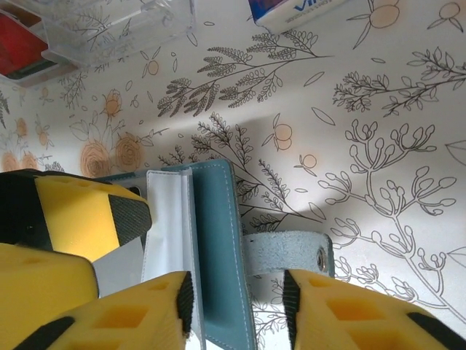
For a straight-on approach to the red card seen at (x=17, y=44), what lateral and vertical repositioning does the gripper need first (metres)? 0.157 m left, then 0.071 m up
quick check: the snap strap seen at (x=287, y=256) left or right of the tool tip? right
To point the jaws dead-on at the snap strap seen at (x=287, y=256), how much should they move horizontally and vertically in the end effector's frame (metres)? 0.025 m right, then 0.023 m down
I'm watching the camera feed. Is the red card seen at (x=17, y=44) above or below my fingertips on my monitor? above
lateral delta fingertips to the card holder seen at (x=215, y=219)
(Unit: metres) 0.010 m left
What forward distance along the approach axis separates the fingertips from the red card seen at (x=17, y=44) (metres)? 0.156 m
